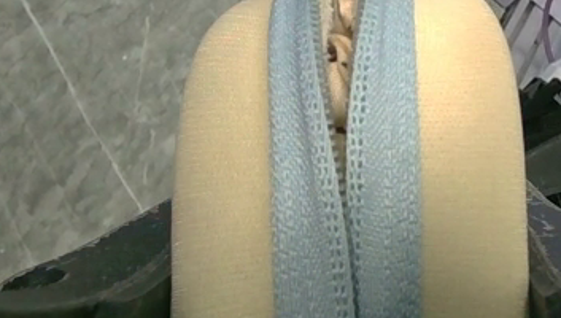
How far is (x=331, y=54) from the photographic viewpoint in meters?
0.09

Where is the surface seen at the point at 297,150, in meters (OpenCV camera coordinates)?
(0.002, -0.001, 0.081)

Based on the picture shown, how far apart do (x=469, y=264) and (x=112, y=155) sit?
1.588 feet

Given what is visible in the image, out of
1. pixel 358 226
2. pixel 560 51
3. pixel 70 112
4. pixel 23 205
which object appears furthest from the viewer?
pixel 560 51

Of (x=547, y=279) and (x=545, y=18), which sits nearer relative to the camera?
(x=547, y=279)

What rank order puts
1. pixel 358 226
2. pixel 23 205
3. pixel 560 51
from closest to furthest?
1. pixel 358 226
2. pixel 23 205
3. pixel 560 51

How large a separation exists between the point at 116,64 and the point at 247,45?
503 mm

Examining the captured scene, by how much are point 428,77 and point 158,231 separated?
0.04 m

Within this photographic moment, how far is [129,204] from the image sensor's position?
1.741ft

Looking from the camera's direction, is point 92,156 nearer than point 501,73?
No

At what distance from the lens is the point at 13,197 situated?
0.51 metres

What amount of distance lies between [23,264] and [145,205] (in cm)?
8.7

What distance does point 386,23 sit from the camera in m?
0.09

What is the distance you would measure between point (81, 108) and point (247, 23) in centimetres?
47.7

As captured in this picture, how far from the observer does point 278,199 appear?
0.08 meters

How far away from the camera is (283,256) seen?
77mm

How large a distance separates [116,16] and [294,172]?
0.54m

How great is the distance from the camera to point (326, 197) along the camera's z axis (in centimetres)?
7.8

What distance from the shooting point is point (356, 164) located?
0.08 metres

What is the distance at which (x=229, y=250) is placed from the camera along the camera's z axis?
0.261 feet

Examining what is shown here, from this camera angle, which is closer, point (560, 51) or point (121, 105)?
point (121, 105)

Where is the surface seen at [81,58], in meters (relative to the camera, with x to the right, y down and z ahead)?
(-0.152, -0.080, 0.565)

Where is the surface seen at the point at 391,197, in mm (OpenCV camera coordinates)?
(13, 4, 77)
